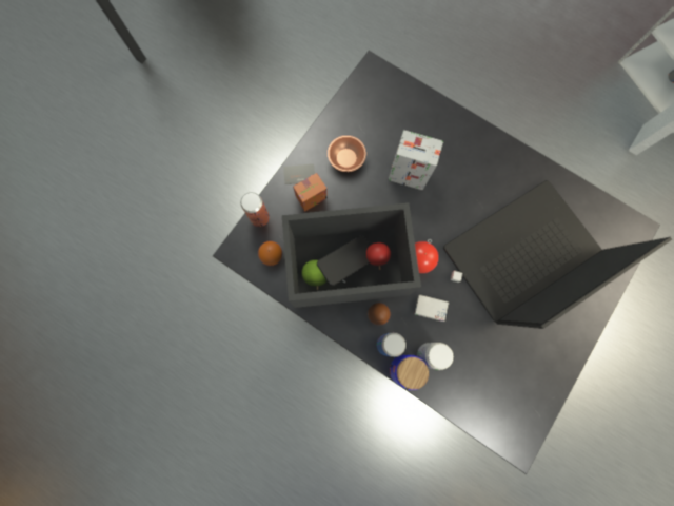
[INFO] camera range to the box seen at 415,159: 41.2 inches.
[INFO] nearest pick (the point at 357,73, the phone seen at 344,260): The phone seen at 344,260.
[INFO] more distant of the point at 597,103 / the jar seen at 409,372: The point at 597,103.
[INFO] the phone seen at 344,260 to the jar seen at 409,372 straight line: 12.2 inches.
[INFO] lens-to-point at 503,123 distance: 79.4 inches.
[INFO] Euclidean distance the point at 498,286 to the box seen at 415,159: 15.8 inches.
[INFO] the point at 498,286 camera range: 44.8 inches.
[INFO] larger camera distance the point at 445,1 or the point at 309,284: The point at 445,1.
